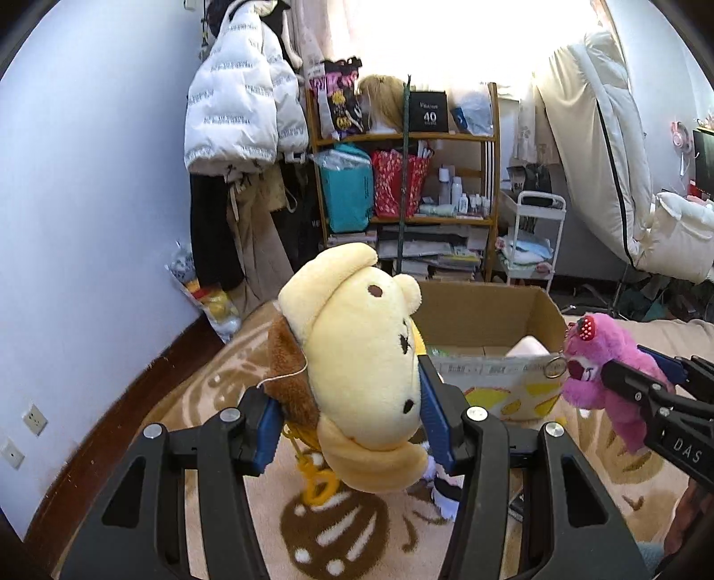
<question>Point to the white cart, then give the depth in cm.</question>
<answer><536, 237>, 92.4 cm</answer>
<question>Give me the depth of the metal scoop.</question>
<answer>Metal scoop not visible.</answer>
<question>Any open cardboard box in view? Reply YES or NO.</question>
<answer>YES.</answer>
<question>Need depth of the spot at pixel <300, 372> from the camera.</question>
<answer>9.5 cm.</answer>
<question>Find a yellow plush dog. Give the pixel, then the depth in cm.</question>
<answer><357, 353>, 9.5 cm</answer>
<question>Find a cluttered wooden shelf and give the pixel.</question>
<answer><402, 179></answer>
